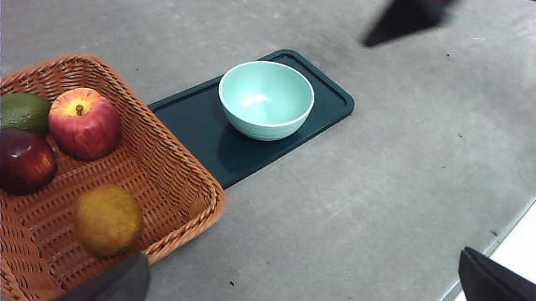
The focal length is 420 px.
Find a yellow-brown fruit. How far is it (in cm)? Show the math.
Pixel: (108, 219)
Edges: (96, 187), (118, 252)
Size in pixels = sqrt((118 - 96)^2 + (252 - 187)^2) = 69 px
True size: about 6.7 cm
Distance from the camera = focal length * true size / size in pixels = 420 * 6.7 / 69 = 40.8 cm
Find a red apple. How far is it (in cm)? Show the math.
Pixel: (85, 121)
Edges: (85, 88), (85, 160)
Size in pixels = 160 - 88 = 72 px
True size: about 7.8 cm
Distance from the camera = focal length * true size / size in pixels = 420 * 7.8 / 72 = 45.5 cm
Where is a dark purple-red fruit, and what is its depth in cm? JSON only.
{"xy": [25, 161], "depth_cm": 41.6}
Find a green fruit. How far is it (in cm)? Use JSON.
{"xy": [23, 109], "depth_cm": 45.2}
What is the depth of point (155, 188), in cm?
47.5
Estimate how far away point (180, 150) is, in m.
0.448
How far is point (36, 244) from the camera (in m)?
0.414
